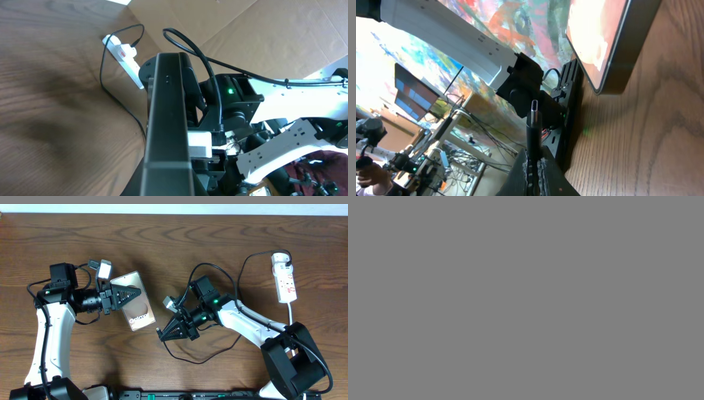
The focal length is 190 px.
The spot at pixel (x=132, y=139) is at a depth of 19.1 inches.
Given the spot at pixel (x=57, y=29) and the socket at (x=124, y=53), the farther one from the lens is the socket at (x=124, y=53).
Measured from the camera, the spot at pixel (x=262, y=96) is 10.9 inches away.
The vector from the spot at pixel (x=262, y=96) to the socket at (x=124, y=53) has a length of 17.9 inches.
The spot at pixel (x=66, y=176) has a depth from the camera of 12.3 inches.
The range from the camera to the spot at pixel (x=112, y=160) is 15.9 inches.
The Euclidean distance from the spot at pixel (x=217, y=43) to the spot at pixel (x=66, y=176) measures 33.8 inches.
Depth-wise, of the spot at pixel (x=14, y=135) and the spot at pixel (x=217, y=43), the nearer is the spot at pixel (x=14, y=135).
